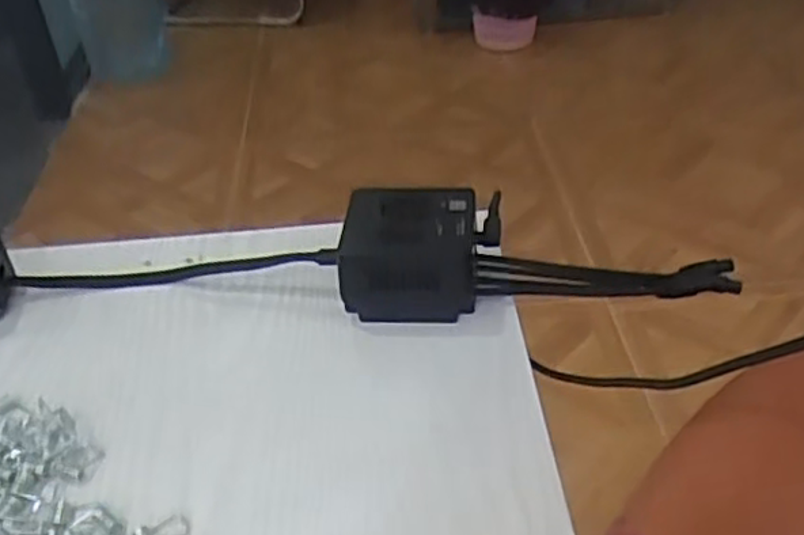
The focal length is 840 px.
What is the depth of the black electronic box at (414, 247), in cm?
51.1
